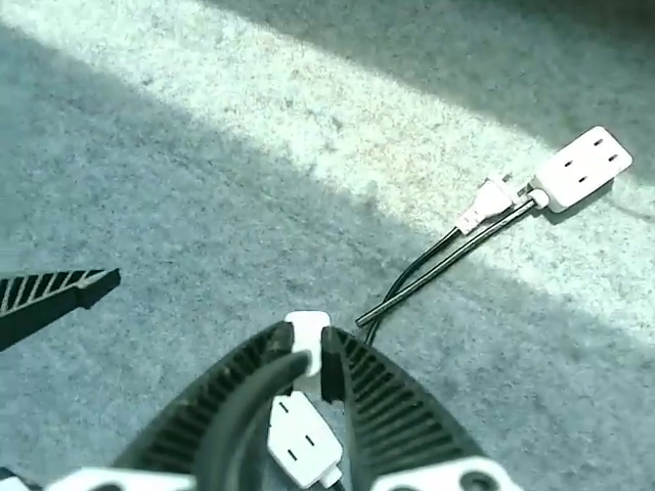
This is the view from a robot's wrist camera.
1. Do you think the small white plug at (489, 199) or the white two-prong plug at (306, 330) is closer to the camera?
the white two-prong plug
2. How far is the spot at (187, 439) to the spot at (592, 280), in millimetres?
255 millimetres
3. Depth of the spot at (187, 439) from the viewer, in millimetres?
83 millimetres
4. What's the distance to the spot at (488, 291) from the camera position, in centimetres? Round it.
27 centimetres
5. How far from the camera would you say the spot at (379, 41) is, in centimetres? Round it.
31 centimetres
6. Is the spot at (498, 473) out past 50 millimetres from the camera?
yes
